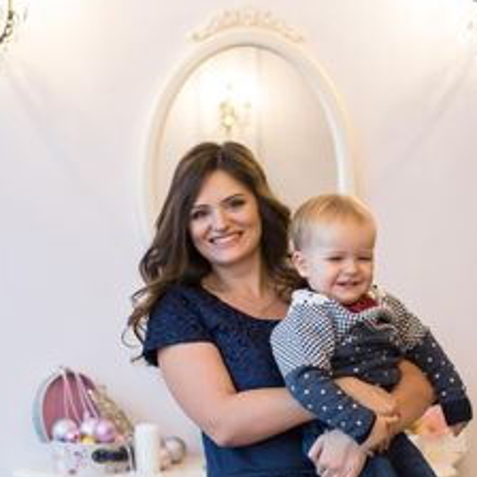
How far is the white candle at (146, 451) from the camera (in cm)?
314.3
